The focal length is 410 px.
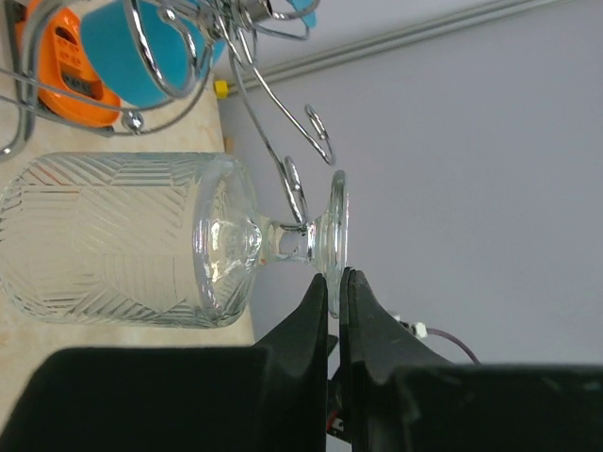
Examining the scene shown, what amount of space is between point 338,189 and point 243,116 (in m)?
0.893

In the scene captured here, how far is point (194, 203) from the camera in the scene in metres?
0.141

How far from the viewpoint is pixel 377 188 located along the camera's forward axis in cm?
88.7

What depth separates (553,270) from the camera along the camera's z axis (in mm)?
757

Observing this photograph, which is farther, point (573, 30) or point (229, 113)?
point (229, 113)

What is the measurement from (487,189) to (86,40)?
735 millimetres

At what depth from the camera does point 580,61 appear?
30.30 inches

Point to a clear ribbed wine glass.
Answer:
(113, 240)

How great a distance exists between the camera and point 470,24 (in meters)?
0.835

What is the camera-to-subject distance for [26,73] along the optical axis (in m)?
0.266

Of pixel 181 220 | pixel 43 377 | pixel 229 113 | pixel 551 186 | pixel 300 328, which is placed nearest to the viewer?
pixel 43 377

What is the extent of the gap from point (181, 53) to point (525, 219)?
721 millimetres

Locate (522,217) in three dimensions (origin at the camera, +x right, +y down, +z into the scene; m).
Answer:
(0.448, -0.016, 0.784)

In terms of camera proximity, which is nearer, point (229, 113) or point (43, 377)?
point (43, 377)

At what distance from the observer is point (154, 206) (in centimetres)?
14.1

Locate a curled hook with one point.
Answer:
(292,185)

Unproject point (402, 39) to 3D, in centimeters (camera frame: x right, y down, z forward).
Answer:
(22.3, -41.1, 87.3)

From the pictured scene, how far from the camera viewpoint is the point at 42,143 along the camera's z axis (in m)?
0.491

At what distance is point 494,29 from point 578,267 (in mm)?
526
